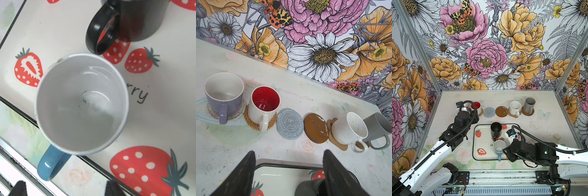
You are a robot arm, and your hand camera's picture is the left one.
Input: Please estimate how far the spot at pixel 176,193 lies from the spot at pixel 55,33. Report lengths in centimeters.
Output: About 25.2 cm.
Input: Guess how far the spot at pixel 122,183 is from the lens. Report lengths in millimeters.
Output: Roughly 240 mm from the viewpoint.
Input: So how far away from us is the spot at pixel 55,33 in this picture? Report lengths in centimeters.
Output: I'd estimate 28.7 cm.
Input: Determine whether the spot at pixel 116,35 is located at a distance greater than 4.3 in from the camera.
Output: Yep
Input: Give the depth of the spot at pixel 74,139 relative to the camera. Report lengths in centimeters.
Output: Close to 18.2 cm.
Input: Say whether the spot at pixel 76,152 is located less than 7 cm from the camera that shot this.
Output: Nope
